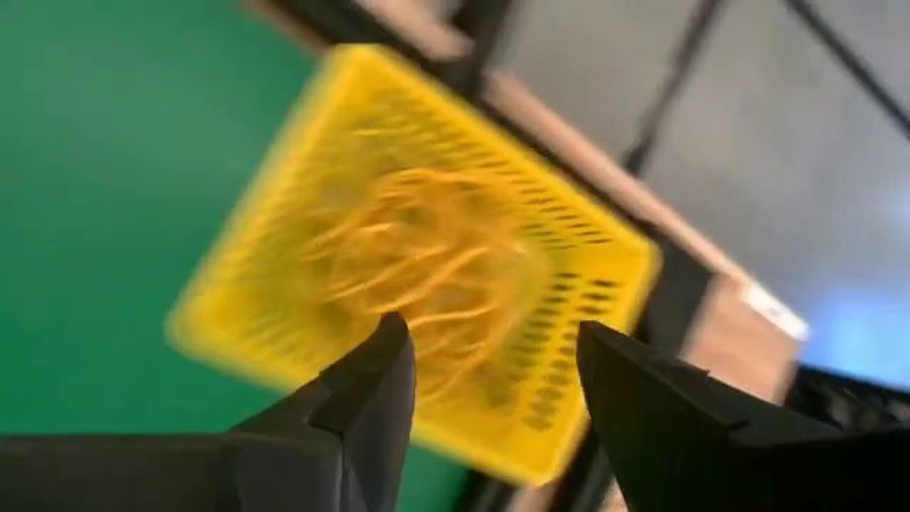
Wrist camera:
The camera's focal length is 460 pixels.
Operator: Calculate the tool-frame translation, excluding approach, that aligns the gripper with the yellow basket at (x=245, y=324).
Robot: Left 3.5 in, then down 1.0 in.
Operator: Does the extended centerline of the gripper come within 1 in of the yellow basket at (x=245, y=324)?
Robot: No.
